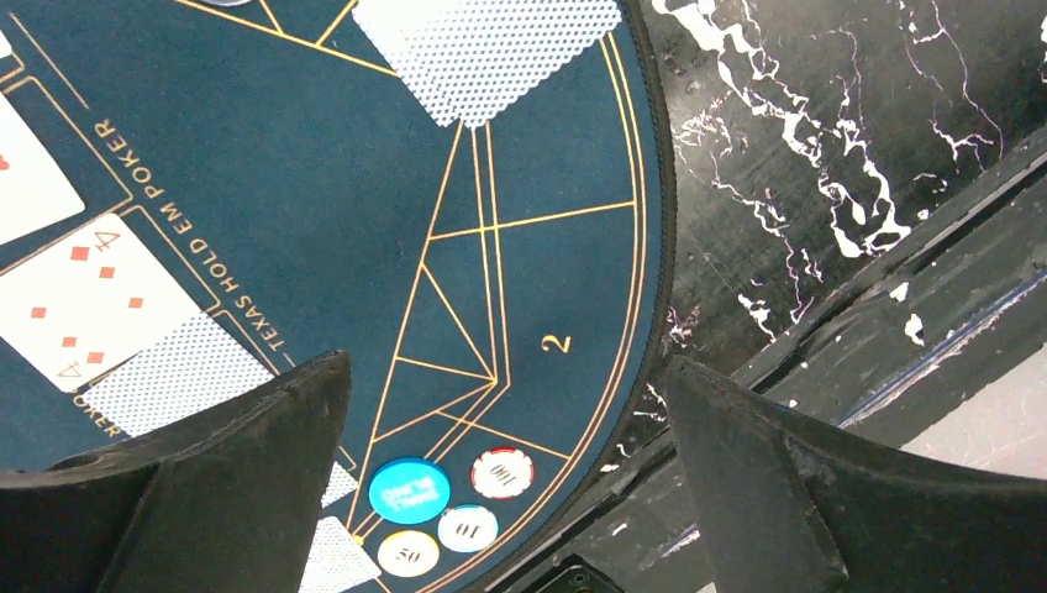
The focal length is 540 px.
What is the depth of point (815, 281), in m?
0.322
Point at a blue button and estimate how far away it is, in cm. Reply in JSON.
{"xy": [409, 493], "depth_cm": 33.3}
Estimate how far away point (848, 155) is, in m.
0.292
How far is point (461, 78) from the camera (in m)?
0.246
